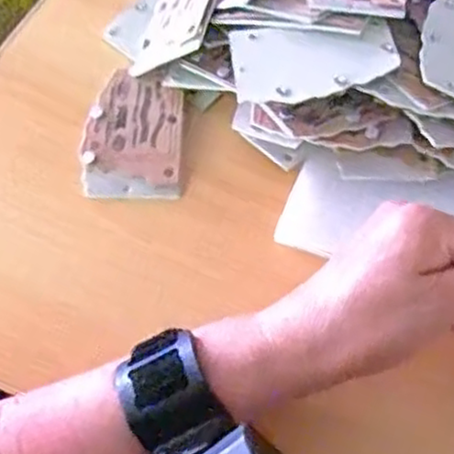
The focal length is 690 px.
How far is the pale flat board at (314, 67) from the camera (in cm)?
36.0
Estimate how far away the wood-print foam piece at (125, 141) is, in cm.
39.0
